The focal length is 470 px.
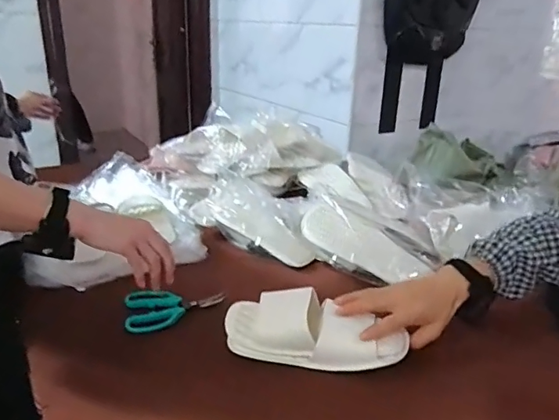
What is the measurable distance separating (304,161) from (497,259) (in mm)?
685

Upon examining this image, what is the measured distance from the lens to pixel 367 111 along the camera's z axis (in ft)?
7.269

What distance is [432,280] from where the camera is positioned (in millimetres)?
666

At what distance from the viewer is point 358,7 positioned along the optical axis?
2.088 metres

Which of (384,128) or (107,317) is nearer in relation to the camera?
(107,317)

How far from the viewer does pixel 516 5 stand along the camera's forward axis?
2.446 m

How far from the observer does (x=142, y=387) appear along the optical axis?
1.773ft

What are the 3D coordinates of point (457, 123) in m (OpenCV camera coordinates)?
(1.030, -0.500, 2.734)

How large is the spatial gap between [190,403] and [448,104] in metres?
2.568

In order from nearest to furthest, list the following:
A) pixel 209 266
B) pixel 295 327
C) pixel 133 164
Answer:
pixel 295 327, pixel 209 266, pixel 133 164

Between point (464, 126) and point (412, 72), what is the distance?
705mm

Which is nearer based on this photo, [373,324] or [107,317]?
[373,324]

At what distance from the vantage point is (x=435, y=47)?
2.147 m

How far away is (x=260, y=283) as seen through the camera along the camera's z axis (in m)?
0.858

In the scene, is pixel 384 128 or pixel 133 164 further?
pixel 384 128

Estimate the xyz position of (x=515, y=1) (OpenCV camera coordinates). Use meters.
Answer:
(1.220, -1.075, 2.445)

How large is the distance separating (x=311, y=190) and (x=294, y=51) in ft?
5.612

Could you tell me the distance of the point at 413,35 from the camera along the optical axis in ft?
6.859

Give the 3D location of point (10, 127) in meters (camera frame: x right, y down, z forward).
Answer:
(-0.429, -0.132, 0.755)

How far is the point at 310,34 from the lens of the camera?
2.340 m

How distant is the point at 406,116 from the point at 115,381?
2074mm

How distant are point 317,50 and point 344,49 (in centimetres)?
21.5

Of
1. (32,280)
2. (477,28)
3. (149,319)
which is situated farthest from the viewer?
(477,28)
